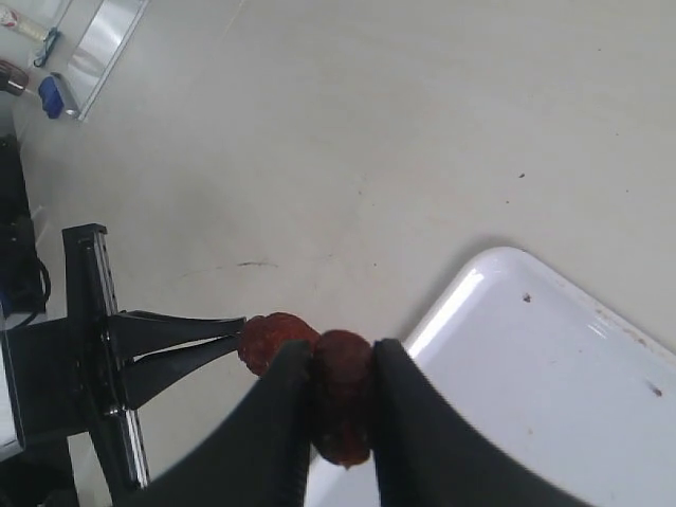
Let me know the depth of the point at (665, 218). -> roughly 280 millimeters
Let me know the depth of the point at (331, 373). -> roughly 102 millimeters
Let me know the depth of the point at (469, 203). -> roughly 366 millimeters
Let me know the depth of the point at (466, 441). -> roughly 78 millimeters
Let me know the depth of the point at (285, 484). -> roughly 74 millimeters
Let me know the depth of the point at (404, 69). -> roughly 458 millimeters
